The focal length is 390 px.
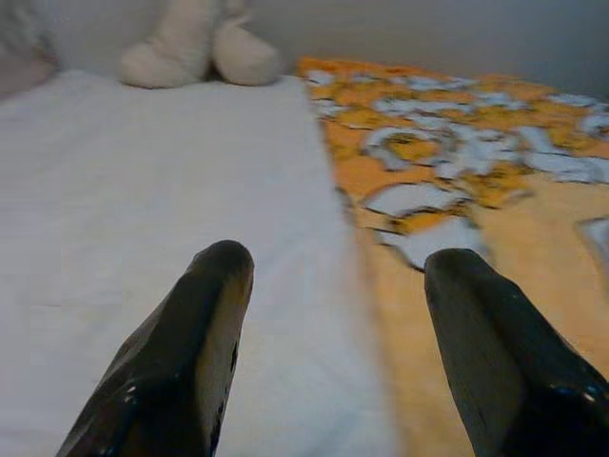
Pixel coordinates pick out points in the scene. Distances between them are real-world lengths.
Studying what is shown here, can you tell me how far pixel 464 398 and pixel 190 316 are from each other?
0.060m

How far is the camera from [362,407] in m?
0.302

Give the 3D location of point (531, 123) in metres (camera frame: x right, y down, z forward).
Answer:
(0.497, -0.239, 0.855)

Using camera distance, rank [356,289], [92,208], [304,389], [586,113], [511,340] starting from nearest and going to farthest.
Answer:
1. [511,340]
2. [304,389]
3. [356,289]
4. [92,208]
5. [586,113]

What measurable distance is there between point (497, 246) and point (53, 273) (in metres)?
0.475

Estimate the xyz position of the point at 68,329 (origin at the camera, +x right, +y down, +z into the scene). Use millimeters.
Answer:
(-212, 88, 343)

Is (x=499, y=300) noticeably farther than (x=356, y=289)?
No

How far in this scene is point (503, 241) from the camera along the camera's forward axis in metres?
0.433

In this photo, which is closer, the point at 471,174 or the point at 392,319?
the point at 392,319

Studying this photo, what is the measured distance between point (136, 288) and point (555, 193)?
0.558 metres

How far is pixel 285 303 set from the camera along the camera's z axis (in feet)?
1.246

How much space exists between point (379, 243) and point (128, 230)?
30.3cm

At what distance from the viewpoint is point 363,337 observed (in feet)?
1.144

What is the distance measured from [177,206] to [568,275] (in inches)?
18.57

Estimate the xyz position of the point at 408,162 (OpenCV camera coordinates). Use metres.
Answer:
(0.167, -0.113, 0.639)

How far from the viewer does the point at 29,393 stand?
0.971 feet

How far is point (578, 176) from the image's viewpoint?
60.5cm

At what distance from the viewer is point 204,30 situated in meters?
1.080

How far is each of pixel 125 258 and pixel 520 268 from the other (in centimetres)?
42.2

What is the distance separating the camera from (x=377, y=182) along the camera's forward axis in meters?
0.578

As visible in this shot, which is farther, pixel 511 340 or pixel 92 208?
pixel 92 208

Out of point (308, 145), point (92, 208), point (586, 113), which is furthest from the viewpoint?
point (586, 113)

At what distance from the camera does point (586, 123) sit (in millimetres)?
870
